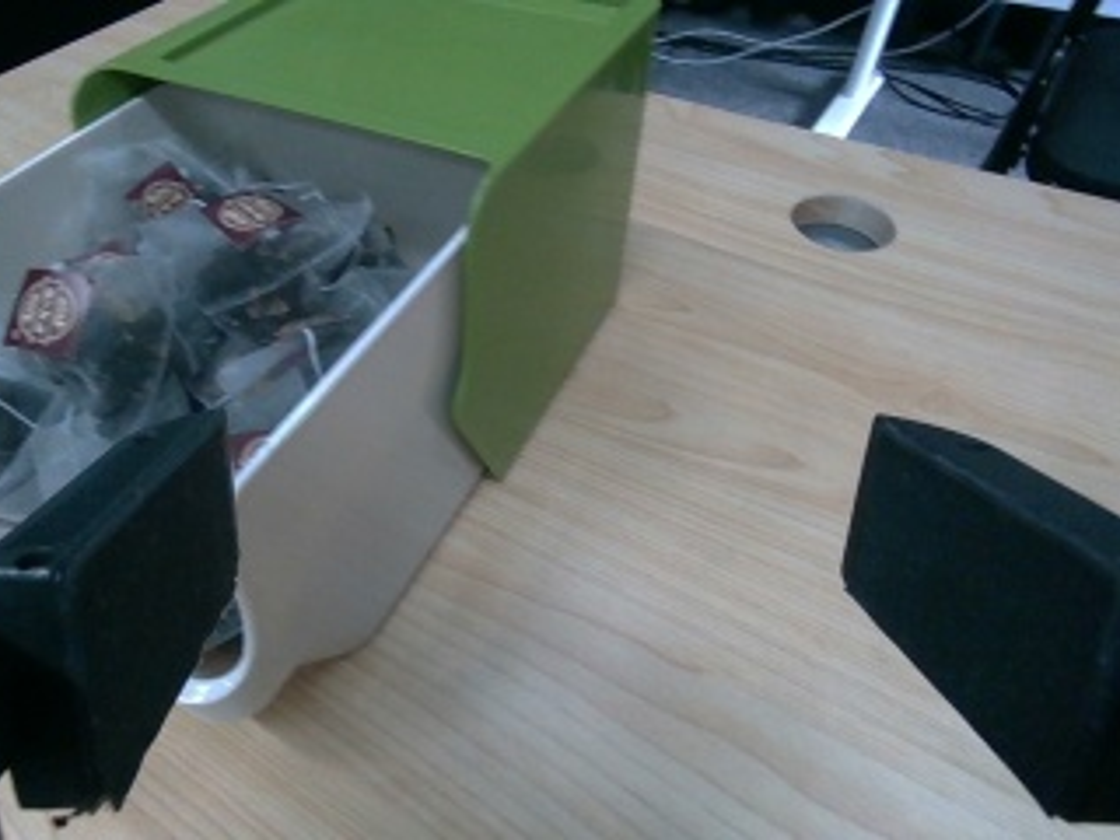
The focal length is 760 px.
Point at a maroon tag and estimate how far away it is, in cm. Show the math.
Location: (50, 306)
Edge pixels: (36, 353), (59, 276)
Apparent size = sqrt((59 - 36)**2 + (353 - 276)**2) = 80 px
Physical size ~ 2.0 cm
Depth = focal length * physical size / apparent size = 760 * 2.0 / 80 = 19.0 cm
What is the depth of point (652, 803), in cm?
20.8
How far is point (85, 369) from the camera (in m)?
0.190
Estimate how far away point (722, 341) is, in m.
0.329
